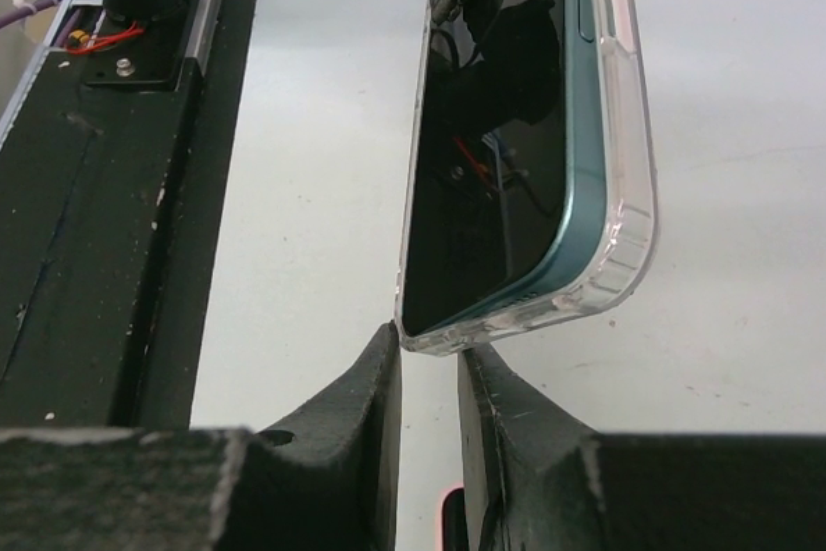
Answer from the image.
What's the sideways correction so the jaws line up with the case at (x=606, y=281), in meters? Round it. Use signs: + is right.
0.03
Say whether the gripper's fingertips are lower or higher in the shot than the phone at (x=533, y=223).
lower
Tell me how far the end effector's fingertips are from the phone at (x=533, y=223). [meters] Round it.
0.07
